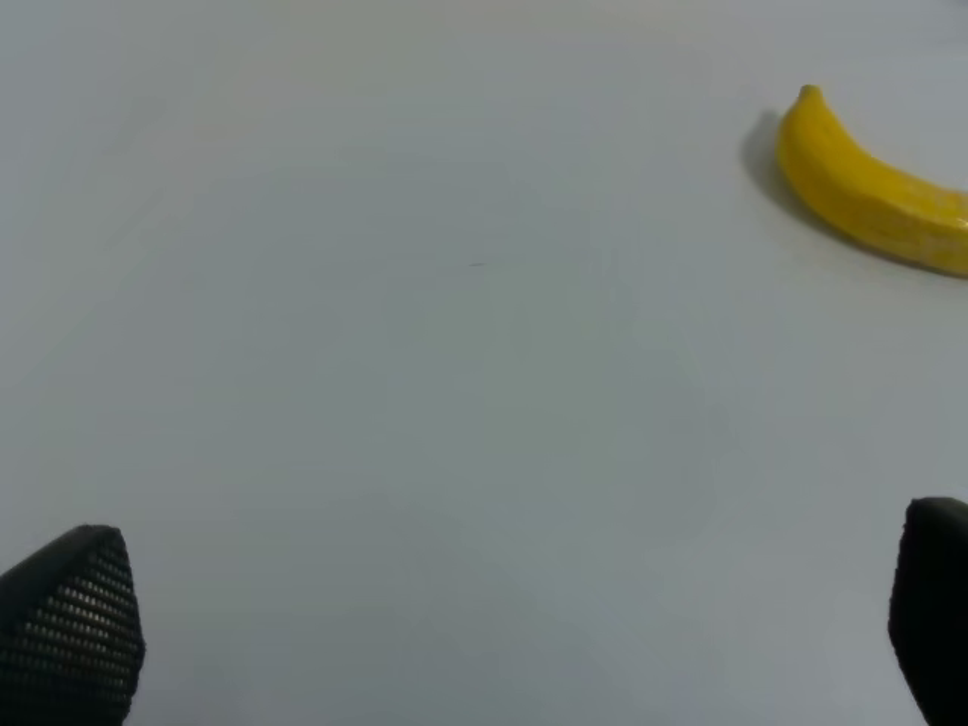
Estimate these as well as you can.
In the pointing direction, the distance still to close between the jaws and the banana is 326 millimeters.
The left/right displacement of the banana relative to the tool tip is 199 millimeters to the right.
